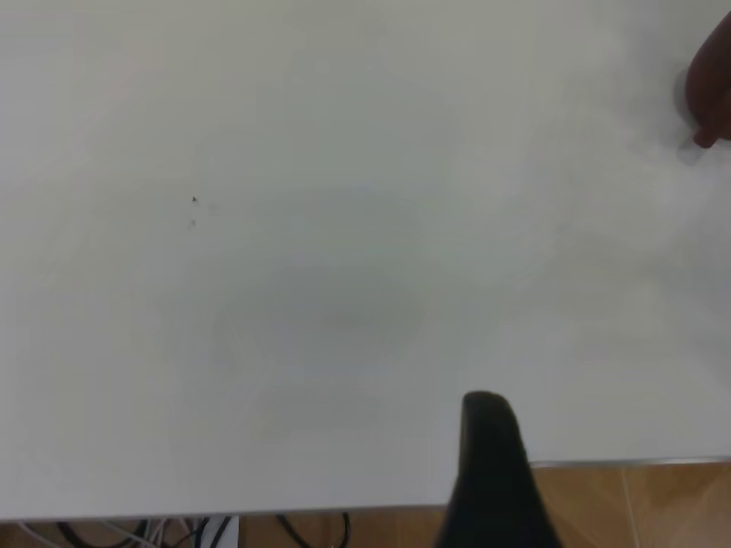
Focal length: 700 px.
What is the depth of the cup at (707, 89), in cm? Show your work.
True span: about 8.1 cm
Edge pixels: (707, 38), (707, 147)
Span in the image = 147 - 38 = 109 px
Distance from the camera = focal length * true span / span in the image = 700 * 8.1 / 109 = 52.0 cm
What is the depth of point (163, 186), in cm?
54.6
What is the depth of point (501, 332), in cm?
50.2
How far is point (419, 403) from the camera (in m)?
0.484
